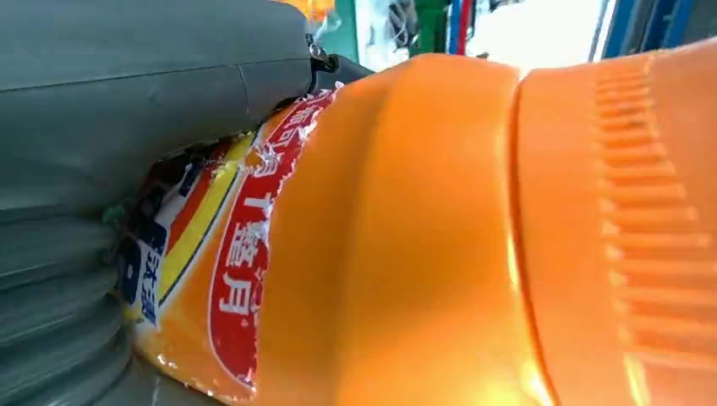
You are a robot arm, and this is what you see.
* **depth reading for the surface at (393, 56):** 1162 millimetres.
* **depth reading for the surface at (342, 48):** 822 millimetres.
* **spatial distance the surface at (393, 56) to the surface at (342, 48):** 391 millimetres.
